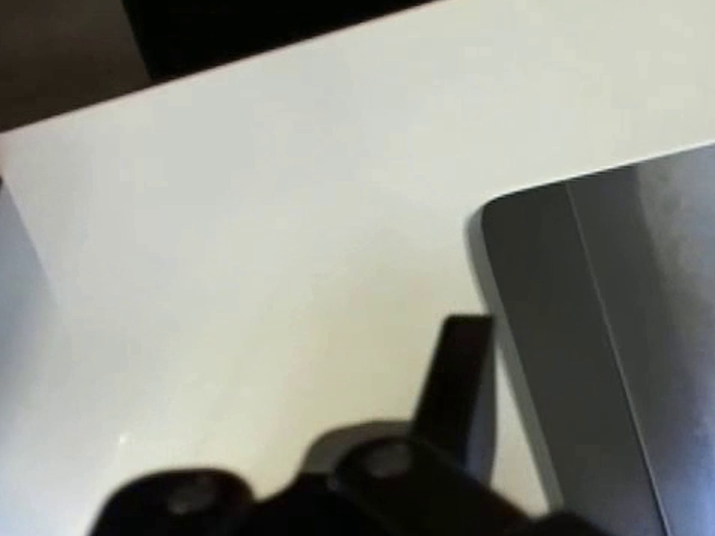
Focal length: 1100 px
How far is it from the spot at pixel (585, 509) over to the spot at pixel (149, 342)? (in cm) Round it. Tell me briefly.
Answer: About 22cm, straight-line.
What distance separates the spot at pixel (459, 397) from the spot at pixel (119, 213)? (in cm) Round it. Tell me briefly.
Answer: roughly 41cm
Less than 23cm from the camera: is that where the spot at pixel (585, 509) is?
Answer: No.
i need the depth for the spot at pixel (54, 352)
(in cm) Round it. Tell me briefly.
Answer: Close to 56cm.
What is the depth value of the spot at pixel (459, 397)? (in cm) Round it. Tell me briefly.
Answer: Looks like 13cm.
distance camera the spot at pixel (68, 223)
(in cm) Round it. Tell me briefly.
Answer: Depth: 54cm.
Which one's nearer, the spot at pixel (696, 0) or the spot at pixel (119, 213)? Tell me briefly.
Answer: Closer: the spot at pixel (696, 0)
